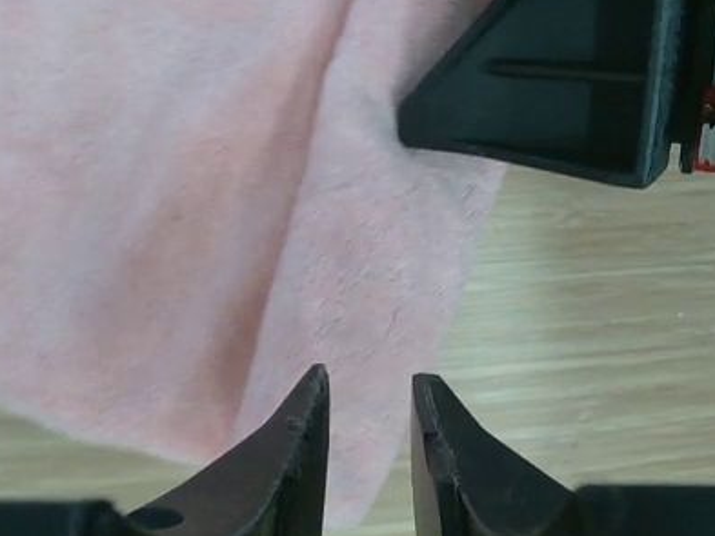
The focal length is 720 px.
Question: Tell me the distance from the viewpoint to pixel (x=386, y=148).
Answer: Around 22.3 cm

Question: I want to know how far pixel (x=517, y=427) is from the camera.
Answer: Around 27.9 cm

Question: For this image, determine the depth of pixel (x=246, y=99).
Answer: Around 23.9 cm

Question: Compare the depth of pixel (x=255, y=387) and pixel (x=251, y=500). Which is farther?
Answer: Pixel (x=255, y=387)

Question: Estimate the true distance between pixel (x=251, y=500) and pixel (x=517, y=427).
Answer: Around 21.3 cm

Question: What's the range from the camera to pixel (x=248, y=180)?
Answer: Around 24.6 cm

